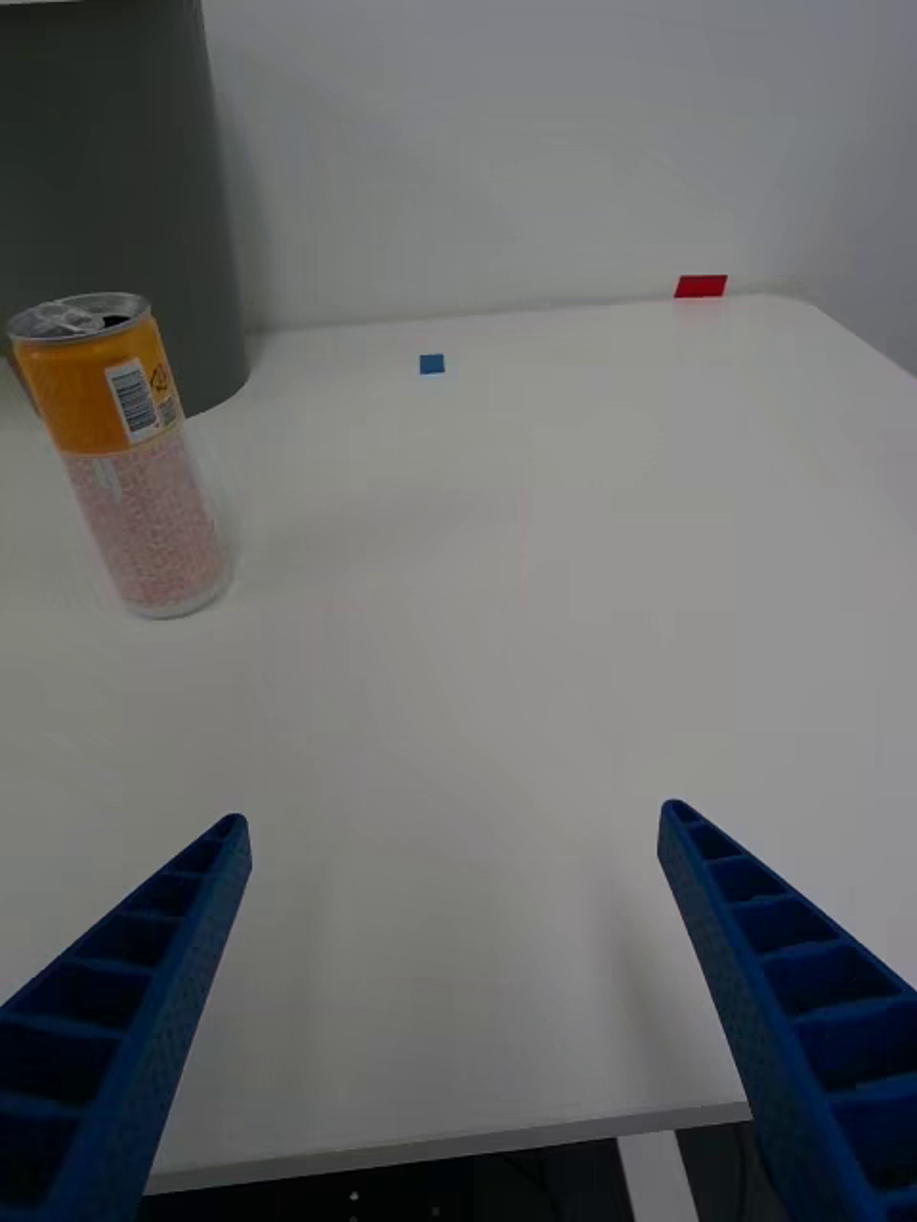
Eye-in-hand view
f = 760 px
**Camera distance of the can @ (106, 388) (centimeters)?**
27.6 centimeters from the camera.

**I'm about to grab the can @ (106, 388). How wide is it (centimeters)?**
Around 4.6 centimeters across.

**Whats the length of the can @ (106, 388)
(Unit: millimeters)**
Roughly 138 millimeters at its longest.

